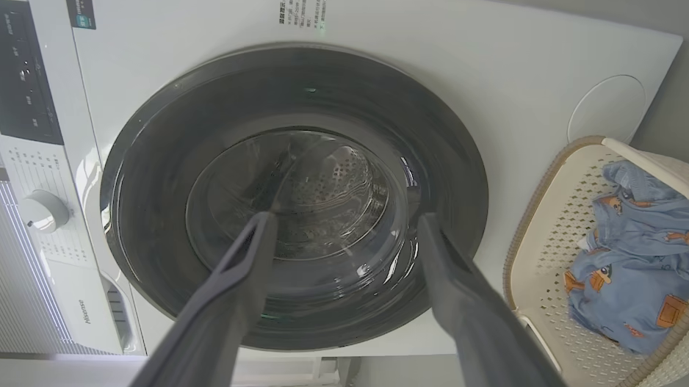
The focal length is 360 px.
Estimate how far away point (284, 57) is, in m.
0.327
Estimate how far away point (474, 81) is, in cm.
40.6
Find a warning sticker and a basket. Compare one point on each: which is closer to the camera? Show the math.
Warning sticker: pixel (303, 9), depth ≈ 35.3 cm
Basket: pixel (604, 371), depth ≈ 42.2 cm
Comparison: 35.3 < 42.2
Closer: warning sticker
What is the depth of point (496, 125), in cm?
43.6
